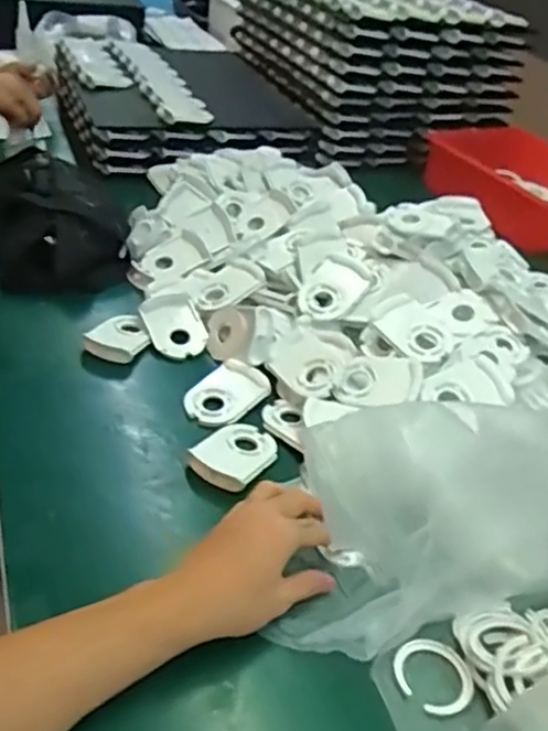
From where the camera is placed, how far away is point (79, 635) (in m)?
0.40

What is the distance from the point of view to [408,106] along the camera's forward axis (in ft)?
4.16

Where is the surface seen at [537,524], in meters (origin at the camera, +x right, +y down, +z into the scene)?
(0.185, 0.113, 0.504)

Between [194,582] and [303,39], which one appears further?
[303,39]

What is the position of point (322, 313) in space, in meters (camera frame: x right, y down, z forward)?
(0.051, -0.055, 0.760)

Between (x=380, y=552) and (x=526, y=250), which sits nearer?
(x=380, y=552)

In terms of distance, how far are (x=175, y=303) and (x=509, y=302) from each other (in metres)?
0.36

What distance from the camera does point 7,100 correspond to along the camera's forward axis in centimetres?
102.4

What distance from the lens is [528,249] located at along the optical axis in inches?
44.08

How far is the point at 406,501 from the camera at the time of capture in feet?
1.62

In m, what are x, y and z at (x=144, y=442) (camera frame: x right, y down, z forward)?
(-0.115, 0.069, 0.610)

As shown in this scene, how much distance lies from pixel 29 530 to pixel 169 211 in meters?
0.50

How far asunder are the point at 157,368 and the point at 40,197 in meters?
0.30

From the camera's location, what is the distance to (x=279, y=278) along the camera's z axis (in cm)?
83.2

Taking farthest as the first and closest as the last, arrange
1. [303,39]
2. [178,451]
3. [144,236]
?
[303,39]
[144,236]
[178,451]

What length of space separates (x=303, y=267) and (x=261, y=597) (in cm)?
44.7

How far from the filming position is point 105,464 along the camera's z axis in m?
0.58

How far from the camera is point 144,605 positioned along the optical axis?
42.7 cm

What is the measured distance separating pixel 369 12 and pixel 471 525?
932mm

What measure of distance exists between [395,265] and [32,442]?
0.44 meters

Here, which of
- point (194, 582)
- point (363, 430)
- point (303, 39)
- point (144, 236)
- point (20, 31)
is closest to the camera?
point (194, 582)

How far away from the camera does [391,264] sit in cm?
80.6

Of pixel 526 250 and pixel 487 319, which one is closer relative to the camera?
pixel 487 319
